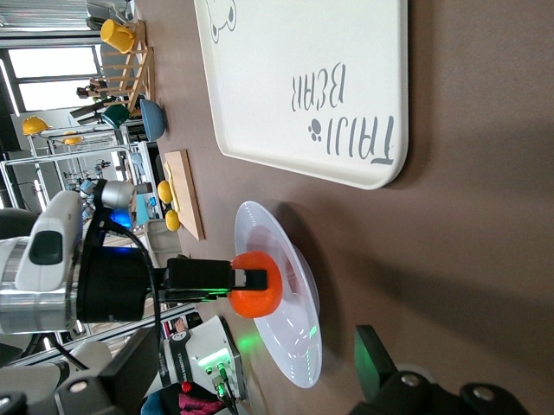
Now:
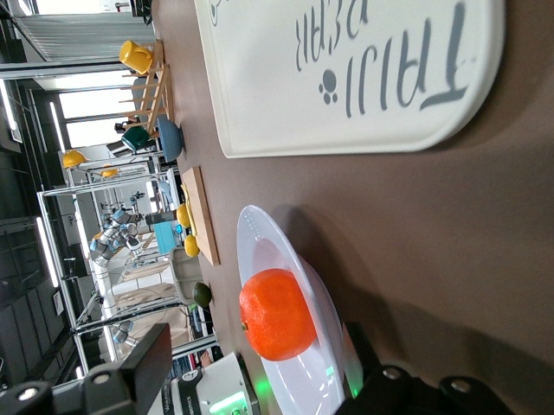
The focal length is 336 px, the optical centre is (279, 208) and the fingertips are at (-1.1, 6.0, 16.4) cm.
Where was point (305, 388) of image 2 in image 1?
[289, 334]
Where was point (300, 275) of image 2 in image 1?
[293, 256]
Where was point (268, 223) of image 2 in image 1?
[266, 215]
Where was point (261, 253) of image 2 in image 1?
[256, 236]
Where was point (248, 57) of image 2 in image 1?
[248, 82]
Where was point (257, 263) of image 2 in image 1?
[251, 242]
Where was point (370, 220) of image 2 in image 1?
[340, 221]
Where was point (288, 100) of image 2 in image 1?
[283, 128]
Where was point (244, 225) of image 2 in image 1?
[244, 214]
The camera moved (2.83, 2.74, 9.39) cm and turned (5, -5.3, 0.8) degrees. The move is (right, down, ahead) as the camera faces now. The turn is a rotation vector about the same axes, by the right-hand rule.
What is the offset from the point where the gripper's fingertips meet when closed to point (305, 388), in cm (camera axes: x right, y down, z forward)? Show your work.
Same point in image 1: (289, 334)
Lens distortion: small
Without the rotation = (289, 334) rotated by (-5, 5.3, -0.8) degrees = (323, 369)
Parallax in y = 369 - 388 = -19 px
Pixels from centre = 369 - 208 = 161 px
Depth = (focal length * move down - pixels from centre * move ahead) / parallax = (336 * 2.74 - 161 * 9.39) / (-19) = (920.64 - 1511.79) / (-19) = -591.15 / (-19) = 31.1 cm
Right of the camera ~ 2.5 cm
Down from the camera ~ 16.9 cm
Offset = (right, down, depth) - fingertips = (2.5, 16.9, 31.1) - (-1.1, 6.0, 16.4) = (3.6, 10.9, 14.7) cm
Between the fingers? no
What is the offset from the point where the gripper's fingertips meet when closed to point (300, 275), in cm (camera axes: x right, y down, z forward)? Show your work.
Same point in image 1: (293, 256)
Lens distortion: small
Without the rotation = (293, 256) rotated by (-5, 5.3, -0.8) degrees = (326, 287)
Parallax in x = 326 - 300 = 26 px
Pixels from centre = 326 - 279 = 47 px
Depth = (focal length * move right - pixels from centre * move ahead) / parallax = (336 * 2.83 - 47 * 9.39) / 26 = (950.88 - 441.33) / 26 = 509.55 / 26 = 19.6 cm
Right of the camera = (x - centre x) * depth / focal length = (300 - 279) * 19.6 / 336 = 1.2 cm
Down from the camera = (y - centre y) * depth / focal length = (275 - 208) * 19.6 / 336 = 3.9 cm
Offset = (right, down, depth) - fingertips = (1.2, 3.9, 19.6) - (-1.1, 6.0, 16.4) = (2.3, -2.1, 3.2) cm
Between the fingers? no
